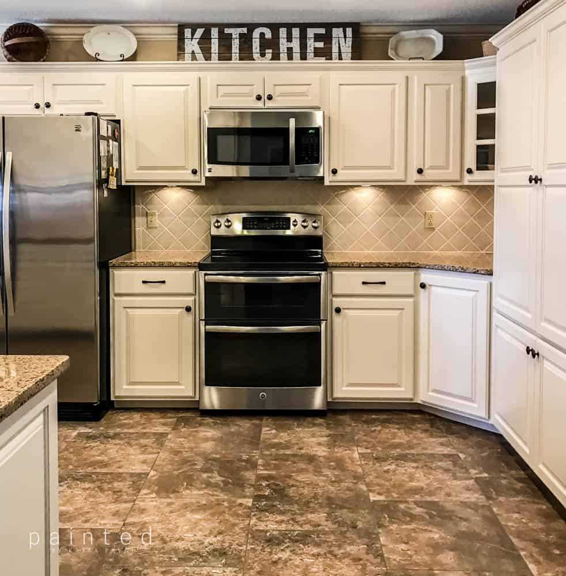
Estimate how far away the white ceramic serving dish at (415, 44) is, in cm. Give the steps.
Endpoints: (388, 44), (443, 44)
Real size ≈ 34.2 cm
Size in pixels = 443 - 388 = 55 px
Focal length ≈ 720 px
Distance = focal length × real size / size in pixels = 720 × 34.2 / 55 = 447.7 cm
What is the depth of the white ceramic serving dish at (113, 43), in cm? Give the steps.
Endpoints: (82, 43), (137, 43)
Real size ≈ 34.5 cm
Size in pixels = 137 - 82 = 55 px
Distance = focal length × real size / size in pixels = 720 × 34.5 / 55 = 451.6 cm
